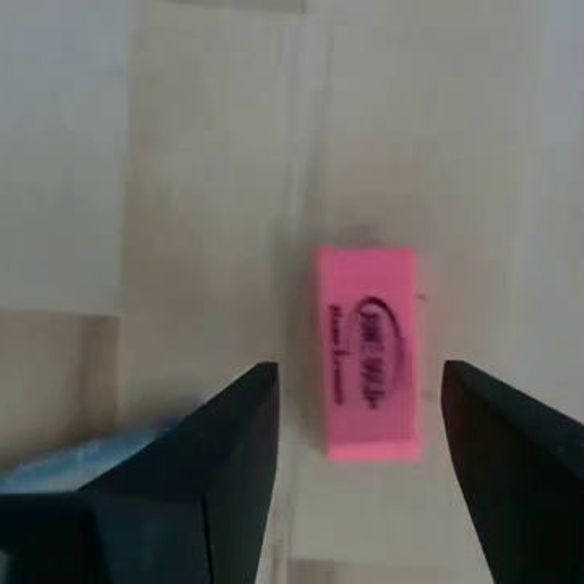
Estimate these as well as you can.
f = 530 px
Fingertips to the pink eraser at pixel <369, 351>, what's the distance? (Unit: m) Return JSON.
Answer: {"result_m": 0.011}
